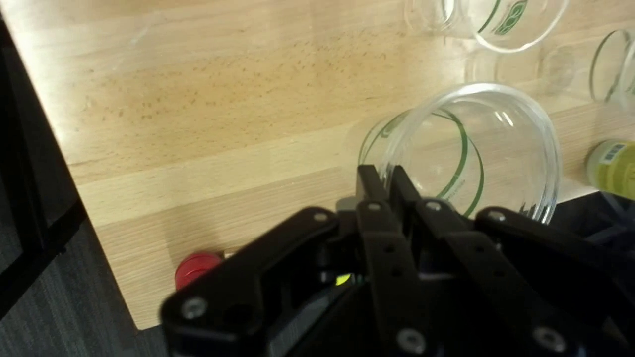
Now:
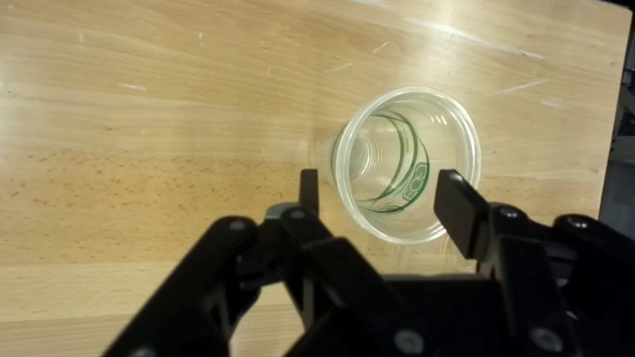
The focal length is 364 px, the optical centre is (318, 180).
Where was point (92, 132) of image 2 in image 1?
[230, 37]
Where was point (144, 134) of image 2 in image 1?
[267, 28]
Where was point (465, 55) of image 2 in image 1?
out of view
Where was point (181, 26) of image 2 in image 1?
out of view
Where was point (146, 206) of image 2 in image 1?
[284, 90]
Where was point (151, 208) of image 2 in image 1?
[288, 91]
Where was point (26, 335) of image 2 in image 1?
[229, 204]
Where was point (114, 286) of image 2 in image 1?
[277, 158]
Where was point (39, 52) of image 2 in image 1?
out of view
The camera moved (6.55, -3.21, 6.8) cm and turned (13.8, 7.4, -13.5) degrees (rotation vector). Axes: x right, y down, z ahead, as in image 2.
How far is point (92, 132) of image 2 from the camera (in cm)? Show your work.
Match in image 1: (230, 37)
Lens distortion: small
Corrected for the turn = (230, 37) rotated by (-13.8, -7.4, 13.5) degrees = (212, 106)
Shift in x = 212 - 92 = 120 px
Pixels from centre = 212 - 318 = -106 px
Depth = (focal length × move right - pixels from centre × move ahead) / shift = (364 × 6.55 - (-106) × 6.8) / 120 = (2384.2 - (-720.8)) / 120 = 3105 / 120 = 25.9 cm
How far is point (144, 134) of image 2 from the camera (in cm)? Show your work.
Match in image 1: (267, 28)
Lens distortion: small
Corrected for the turn = (267, 28) rotated by (-13.8, -7.4, 13.5) degrees = (249, 108)
Shift in x = 249 - 144 = 105 px
Pixels from centre = 249 - 318 = -69 px
Depth = (focal length × move right - pixels from centre × move ahead) / shift = (364 × 6.55 - (-69) × 6.8) / 105 = (2384.2 - (-469.2)) / 105 = 2853.4 / 105 = 27.2 cm
